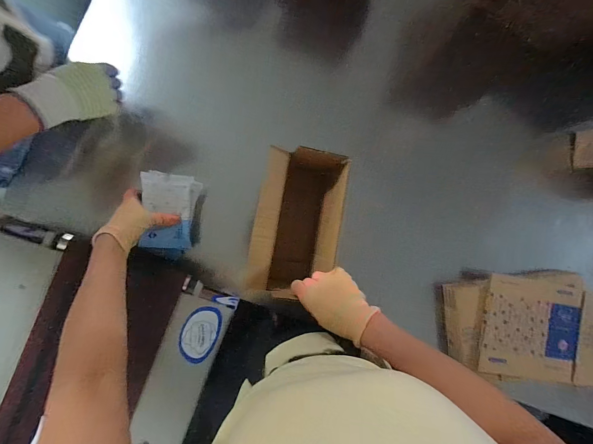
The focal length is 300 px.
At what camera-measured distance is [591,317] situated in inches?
28.27

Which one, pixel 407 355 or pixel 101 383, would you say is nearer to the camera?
pixel 101 383

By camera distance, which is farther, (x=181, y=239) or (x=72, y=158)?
(x=72, y=158)

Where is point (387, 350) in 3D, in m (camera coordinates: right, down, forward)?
(0.127, 0.180, 0.416)

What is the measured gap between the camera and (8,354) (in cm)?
54.5

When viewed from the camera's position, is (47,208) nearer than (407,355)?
No

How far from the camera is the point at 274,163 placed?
488mm

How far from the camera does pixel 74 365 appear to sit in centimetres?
31.5

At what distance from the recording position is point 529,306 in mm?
649

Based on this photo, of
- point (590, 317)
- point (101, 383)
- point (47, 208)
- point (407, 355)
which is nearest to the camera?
point (101, 383)

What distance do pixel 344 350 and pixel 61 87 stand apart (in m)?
0.556

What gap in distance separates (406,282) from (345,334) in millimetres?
590

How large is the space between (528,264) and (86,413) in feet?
3.261

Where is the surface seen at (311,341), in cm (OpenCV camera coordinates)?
(2.2, 18.1, 45.1)

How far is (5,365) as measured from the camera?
1.791 ft

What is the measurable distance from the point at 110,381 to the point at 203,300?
211 millimetres

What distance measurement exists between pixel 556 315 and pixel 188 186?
0.826m

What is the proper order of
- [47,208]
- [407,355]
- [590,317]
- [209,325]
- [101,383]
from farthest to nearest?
1. [590,317]
2. [47,208]
3. [209,325]
4. [407,355]
5. [101,383]

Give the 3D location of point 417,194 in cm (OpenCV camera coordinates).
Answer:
(37.3, -8.3, 92.0)

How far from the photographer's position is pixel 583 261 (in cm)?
79.9

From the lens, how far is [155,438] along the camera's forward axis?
1.712 feet

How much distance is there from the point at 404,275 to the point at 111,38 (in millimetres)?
976

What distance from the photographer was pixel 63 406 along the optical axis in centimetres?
28.6
